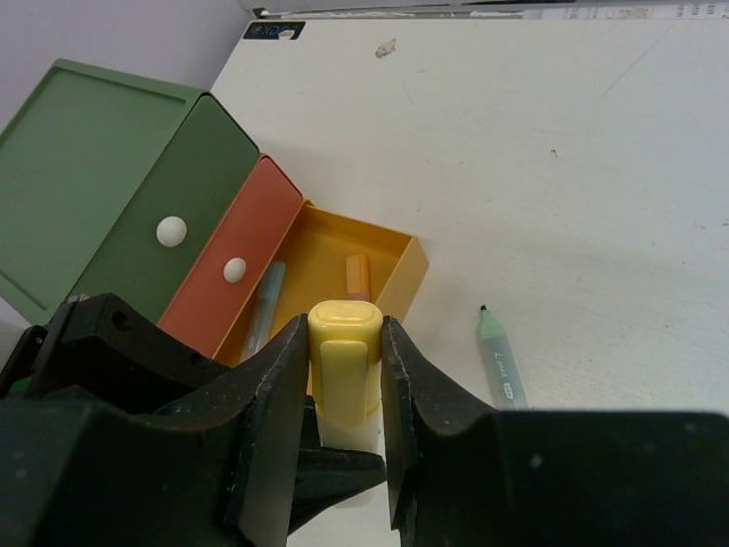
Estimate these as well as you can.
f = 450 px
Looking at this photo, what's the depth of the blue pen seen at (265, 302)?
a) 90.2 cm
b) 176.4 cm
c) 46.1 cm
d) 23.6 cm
c
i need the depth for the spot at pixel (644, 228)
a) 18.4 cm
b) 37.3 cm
b
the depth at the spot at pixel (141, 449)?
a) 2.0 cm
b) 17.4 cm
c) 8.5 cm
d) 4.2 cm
d
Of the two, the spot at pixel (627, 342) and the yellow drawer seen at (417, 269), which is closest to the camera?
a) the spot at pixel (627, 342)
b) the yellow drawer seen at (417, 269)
a
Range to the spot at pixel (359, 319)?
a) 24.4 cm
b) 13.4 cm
b
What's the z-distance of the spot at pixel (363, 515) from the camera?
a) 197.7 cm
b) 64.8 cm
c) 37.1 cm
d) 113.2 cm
c
